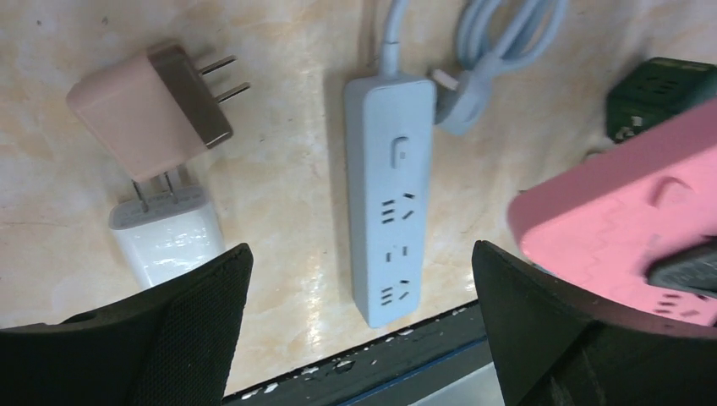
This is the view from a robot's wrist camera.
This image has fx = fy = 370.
Q: Is the spot at (647, 244) in front of the spot at (528, 331), as seen from the camera?
A: No
Q: Tell me the distance from the viewpoint to the spot at (511, 355). Round it.
A: 0.11 metres, roughly.
Q: From where this photo was taken, how far away is the spot at (357, 309)? Round it.
A: It's 0.29 metres away.
Q: Could you check if the spot at (646, 277) is closer to the camera than 0.08 metres?
A: No
Q: What's the as-the-crow-flies distance from the spot at (357, 309) to the spot at (511, 355)? Round it.
A: They're about 0.19 metres apart.
